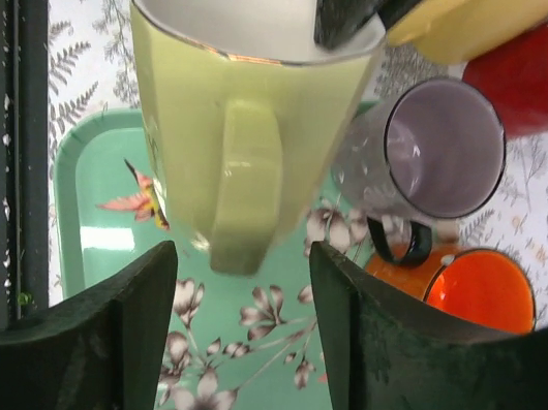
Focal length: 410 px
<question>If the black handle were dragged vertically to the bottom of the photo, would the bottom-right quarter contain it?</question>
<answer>Yes</answer>
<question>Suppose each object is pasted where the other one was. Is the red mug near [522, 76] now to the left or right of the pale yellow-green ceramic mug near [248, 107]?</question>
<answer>Left</answer>
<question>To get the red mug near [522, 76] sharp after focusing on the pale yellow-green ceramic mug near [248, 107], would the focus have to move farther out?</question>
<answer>Yes</answer>
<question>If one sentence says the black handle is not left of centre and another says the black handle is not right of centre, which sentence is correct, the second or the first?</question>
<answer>The first</answer>
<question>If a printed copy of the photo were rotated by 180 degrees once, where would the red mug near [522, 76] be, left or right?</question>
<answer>Left</answer>
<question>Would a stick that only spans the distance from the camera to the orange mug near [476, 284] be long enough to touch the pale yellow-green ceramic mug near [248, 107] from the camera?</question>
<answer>Yes</answer>
